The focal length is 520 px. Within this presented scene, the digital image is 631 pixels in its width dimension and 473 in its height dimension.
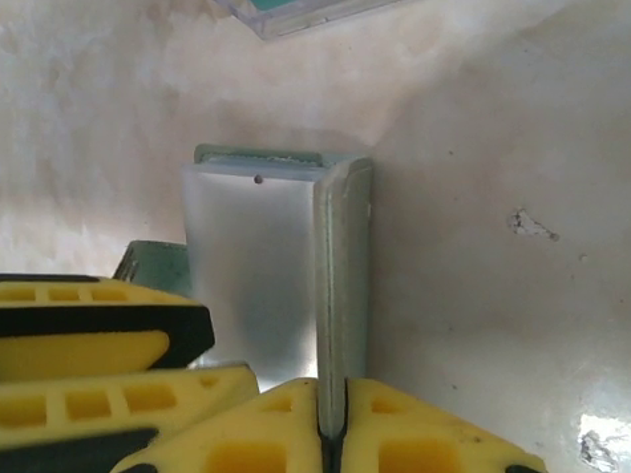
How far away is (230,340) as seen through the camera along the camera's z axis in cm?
17.0

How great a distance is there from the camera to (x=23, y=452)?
86 millimetres

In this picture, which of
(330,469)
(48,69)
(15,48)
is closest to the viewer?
(330,469)

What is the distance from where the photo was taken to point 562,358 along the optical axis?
12.1 centimetres

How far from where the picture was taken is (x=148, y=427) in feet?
0.319

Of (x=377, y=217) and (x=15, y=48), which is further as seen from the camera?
(x=15, y=48)

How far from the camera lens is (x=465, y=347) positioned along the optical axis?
137mm

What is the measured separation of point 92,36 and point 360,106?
0.535 ft

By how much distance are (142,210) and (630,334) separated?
190 millimetres

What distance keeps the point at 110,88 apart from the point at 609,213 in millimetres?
213

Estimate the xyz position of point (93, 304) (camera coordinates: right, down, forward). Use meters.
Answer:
(-0.059, 0.018, 0.142)

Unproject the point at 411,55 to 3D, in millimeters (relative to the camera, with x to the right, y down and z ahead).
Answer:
(26, -49, 137)

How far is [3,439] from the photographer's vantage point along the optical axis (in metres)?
0.088

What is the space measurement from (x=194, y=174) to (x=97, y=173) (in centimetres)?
11.4

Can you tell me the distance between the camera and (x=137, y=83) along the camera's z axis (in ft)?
0.735

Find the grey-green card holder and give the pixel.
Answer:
(344, 271)

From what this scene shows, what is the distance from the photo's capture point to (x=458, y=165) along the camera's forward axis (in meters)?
0.132

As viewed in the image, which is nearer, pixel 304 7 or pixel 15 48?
pixel 304 7
